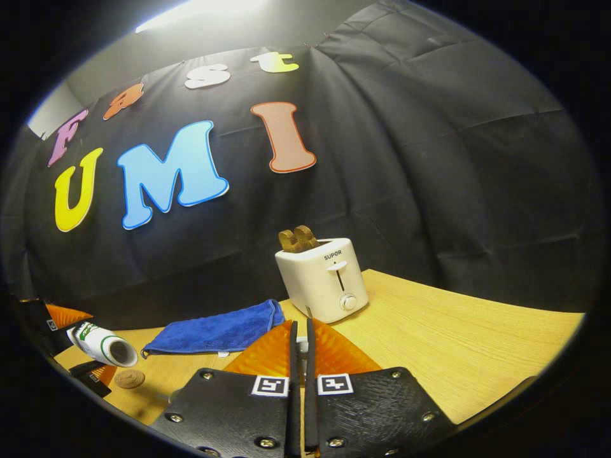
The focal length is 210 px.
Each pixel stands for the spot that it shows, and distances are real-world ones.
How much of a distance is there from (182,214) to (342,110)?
671mm

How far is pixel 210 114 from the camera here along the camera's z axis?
1.723ft

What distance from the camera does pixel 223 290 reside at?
1.635 ft

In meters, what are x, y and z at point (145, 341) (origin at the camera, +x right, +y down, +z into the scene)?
(-0.431, 0.346, 0.333)

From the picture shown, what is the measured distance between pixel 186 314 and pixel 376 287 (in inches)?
20.68

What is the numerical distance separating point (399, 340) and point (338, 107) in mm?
804

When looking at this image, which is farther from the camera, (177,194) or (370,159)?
(370,159)

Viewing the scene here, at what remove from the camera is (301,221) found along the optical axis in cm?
59.1

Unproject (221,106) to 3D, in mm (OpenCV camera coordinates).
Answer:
(-284, -491, 541)

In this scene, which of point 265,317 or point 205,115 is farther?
point 205,115

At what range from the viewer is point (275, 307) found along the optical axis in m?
0.431

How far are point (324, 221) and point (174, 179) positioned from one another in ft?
1.545

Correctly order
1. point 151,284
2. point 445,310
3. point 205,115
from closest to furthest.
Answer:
point 445,310 < point 151,284 < point 205,115

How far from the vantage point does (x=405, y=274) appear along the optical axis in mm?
551

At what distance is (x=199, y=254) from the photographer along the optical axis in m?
0.483

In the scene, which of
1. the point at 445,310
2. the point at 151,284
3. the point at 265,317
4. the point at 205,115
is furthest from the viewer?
the point at 205,115

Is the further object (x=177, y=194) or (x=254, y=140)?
(x=254, y=140)

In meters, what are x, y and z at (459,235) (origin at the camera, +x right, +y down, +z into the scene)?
(0.389, 0.013, 0.401)

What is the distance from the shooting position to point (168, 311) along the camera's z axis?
0.442 m

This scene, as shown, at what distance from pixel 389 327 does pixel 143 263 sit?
2.001ft

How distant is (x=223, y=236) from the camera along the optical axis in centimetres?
50.8

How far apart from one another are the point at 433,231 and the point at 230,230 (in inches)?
21.68

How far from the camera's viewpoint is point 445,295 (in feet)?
0.896
